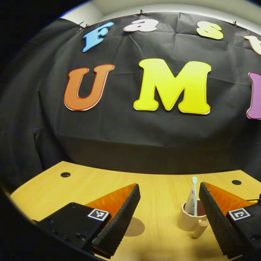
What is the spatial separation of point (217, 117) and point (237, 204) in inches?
20.05

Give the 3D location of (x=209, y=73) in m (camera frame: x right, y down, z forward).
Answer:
(0.344, -0.324, 0.432)

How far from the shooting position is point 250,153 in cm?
40.6

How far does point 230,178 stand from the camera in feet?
1.32

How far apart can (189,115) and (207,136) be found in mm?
140

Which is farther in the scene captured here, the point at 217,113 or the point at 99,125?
the point at 99,125

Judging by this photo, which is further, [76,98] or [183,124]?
[76,98]

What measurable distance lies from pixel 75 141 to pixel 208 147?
663 mm

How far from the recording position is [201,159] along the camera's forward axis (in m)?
0.48

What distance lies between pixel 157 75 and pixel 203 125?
1.110 ft

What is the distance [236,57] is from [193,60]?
29.5 centimetres

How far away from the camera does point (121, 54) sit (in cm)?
56.1

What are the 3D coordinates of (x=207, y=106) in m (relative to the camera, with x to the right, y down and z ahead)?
(0.338, -0.129, 0.453)

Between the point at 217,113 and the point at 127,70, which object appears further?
the point at 127,70

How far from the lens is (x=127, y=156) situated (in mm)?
552

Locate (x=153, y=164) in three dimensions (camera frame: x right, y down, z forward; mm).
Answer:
(98, 180, 535)

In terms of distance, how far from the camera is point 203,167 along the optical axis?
0.49 meters

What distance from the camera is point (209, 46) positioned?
0.42 metres

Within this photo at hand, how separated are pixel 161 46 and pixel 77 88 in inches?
20.02

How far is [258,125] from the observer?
366 millimetres

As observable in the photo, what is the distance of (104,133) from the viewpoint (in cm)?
56.5
